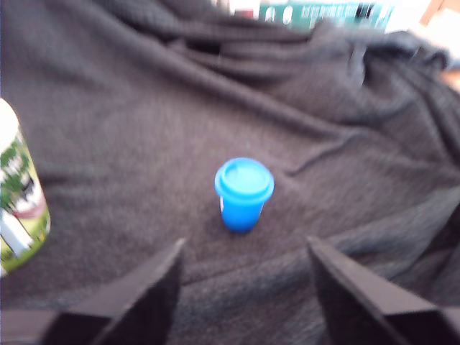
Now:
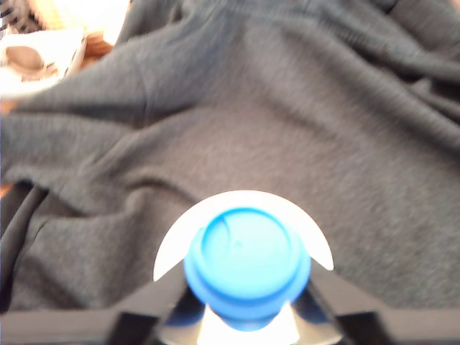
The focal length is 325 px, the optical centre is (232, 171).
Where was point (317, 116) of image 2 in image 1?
[85, 71]
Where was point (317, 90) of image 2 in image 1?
[85, 49]
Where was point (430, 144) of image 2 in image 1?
[182, 85]
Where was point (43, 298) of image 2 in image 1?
out of view
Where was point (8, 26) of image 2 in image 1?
out of view
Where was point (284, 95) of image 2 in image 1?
[52, 55]
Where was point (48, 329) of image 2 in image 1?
on the gripper
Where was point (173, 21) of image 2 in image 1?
out of view
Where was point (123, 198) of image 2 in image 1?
out of view
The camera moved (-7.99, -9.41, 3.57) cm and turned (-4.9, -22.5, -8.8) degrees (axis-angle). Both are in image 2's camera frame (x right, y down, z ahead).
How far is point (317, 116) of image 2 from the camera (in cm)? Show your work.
In image 1: (85, 71)
Lens distortion: small
Without the rotation = (85, 71) rotated by (4.9, 22.5, 8.8) degrees = (237, 38)
Shift in x = 237 - 317 = -80 px
Pixels from centre = 237 - 232 = 5 px
Depth = (focal length * move right - pixels from centre * move ahead) / shift = (325 * (-7.99) - 5 * 3.57) / (-80) = (-2596.75 - 17.85) / (-80) = -2614.6 / (-80) = 32.7 cm
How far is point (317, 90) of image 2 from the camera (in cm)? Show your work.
In image 1: (85, 49)
Lens distortion: small
Without the rotation = (85, 49) rotated by (4.9, 22.5, 8.8) degrees = (239, 17)
Shift in x = 239 - 317 = -78 px
Pixels from centre = 239 - 232 = 7 px
Depth = (focal length * move right - pixels from centre * move ahead) / shift = (325 * (-7.99) - 7 * 3.57) / (-78) = (-2596.75 - 24.99) / (-78) = -2621.74 / (-78) = 33.6 cm
